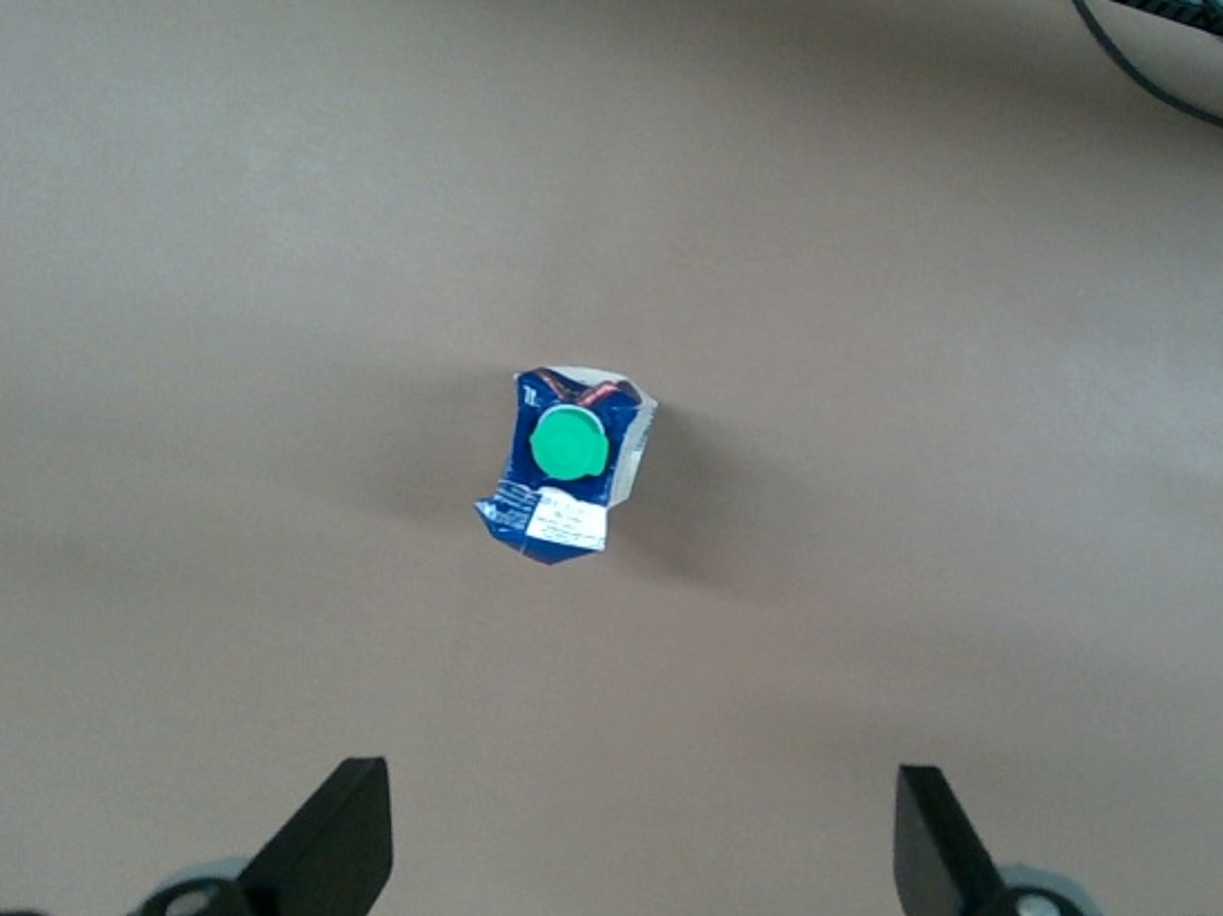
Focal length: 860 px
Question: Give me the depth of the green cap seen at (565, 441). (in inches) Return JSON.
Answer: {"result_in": 15.5}

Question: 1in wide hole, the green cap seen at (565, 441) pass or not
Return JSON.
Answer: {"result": false}

